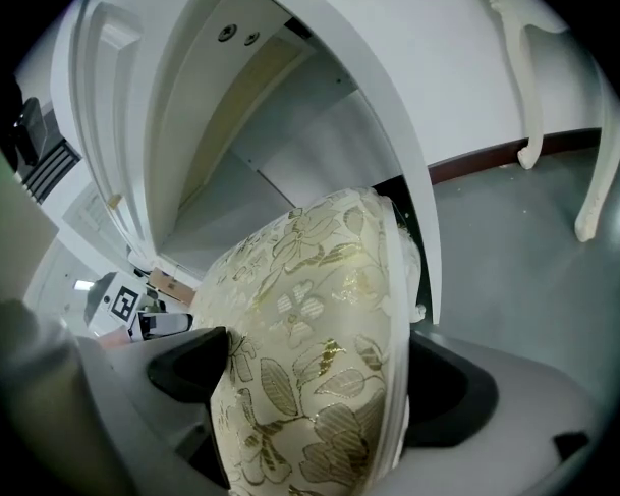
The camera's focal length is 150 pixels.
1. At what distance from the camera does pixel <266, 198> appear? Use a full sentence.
The image puts pixel <266, 198> at a depth of 68.4 centimetres.
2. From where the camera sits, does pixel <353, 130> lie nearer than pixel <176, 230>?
Yes.
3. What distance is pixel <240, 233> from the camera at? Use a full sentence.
From the lens, pixel <240, 233> is about 58.5 centimetres away.
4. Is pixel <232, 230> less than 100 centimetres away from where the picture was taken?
Yes.
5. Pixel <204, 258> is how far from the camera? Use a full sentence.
Pixel <204, 258> appears at a camera distance of 72.2 centimetres.
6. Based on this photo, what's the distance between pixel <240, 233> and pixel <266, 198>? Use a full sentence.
The distance of pixel <240, 233> from pixel <266, 198> is about 21.4 centimetres.
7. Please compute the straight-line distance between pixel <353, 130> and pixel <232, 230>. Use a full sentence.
The distance from pixel <353, 130> to pixel <232, 230> is 58.3 centimetres.
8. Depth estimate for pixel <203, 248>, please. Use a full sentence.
From the viewpoint of this photo, pixel <203, 248> is 67.1 centimetres away.
